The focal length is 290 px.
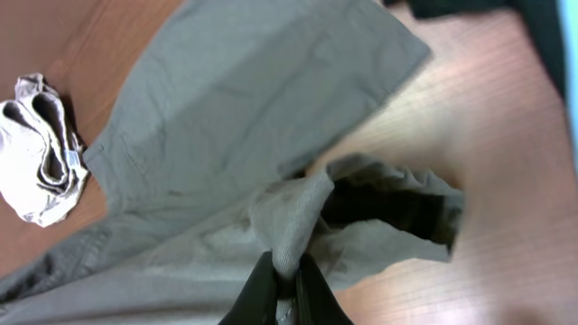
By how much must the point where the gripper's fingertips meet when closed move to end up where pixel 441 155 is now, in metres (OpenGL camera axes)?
(0.156, 0.040, -0.199)

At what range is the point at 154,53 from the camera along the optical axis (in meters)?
0.435

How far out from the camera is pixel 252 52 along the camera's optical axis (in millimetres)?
375

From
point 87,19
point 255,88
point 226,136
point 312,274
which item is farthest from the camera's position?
point 87,19

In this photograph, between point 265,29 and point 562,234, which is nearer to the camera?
point 562,234

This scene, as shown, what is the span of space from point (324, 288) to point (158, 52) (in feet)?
1.503

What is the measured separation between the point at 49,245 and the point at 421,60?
891 millimetres

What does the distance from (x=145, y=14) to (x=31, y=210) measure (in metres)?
0.503

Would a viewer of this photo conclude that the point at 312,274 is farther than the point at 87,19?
No

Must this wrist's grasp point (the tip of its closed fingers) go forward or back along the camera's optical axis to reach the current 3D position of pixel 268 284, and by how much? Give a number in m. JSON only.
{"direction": "back", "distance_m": 0.025}

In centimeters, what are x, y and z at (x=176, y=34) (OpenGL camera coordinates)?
(-15.7, 18.0, -41.5)

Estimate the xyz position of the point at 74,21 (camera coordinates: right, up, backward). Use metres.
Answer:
(-0.391, 0.259, -0.536)

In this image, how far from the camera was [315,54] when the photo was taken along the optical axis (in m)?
0.337

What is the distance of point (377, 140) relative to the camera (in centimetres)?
32.2

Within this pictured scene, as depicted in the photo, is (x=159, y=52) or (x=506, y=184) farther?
(x=159, y=52)

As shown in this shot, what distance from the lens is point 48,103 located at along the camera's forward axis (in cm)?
57.3

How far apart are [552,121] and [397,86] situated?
133mm

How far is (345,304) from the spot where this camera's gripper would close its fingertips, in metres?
0.315

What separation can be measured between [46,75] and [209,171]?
0.492 meters

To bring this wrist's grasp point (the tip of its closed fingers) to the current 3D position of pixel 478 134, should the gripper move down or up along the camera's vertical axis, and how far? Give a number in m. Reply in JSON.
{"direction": "up", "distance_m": 0.060}

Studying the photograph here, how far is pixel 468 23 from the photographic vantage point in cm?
27.0

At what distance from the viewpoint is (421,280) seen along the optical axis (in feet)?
1.045

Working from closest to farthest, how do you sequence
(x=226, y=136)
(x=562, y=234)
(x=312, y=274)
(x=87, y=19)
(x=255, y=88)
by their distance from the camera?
(x=312, y=274) → (x=562, y=234) → (x=255, y=88) → (x=226, y=136) → (x=87, y=19)

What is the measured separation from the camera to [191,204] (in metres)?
0.437

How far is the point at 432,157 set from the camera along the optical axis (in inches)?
11.75

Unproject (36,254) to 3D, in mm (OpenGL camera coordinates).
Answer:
(-650, -242, -755)
